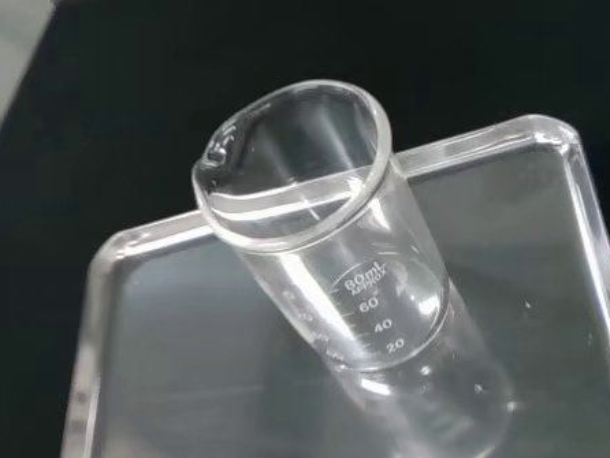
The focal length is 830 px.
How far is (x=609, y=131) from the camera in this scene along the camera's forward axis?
0.29 meters

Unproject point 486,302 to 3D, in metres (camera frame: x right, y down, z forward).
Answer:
(0.056, 0.023, 0.265)

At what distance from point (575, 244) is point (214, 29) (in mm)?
291

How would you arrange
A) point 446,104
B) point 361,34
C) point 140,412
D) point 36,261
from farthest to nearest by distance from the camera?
1. point 36,261
2. point 361,34
3. point 446,104
4. point 140,412

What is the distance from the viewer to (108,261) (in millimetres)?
340

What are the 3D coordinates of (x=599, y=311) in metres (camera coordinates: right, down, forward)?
(0.085, 0.024, 0.249)

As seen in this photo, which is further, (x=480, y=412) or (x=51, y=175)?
(x=51, y=175)

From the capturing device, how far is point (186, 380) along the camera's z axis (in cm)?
29.3

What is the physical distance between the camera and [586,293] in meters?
0.25

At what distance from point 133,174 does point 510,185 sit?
0.770 ft

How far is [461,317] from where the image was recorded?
26.5 centimetres

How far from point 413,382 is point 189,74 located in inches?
10.91

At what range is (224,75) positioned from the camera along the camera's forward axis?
1.512 ft

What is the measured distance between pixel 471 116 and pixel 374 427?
0.13 m

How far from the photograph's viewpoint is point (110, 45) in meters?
0.54

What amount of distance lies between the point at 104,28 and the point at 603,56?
0.34 metres

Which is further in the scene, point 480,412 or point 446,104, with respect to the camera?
point 446,104

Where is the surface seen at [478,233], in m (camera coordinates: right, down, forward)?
(0.057, 0.001, 0.280)

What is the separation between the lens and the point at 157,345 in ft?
1.01

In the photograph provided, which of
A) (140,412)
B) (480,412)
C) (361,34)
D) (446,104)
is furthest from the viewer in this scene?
(361,34)

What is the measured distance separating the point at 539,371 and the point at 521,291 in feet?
0.09

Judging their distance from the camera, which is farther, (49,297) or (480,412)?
(49,297)

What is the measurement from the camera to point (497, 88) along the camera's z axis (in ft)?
1.08
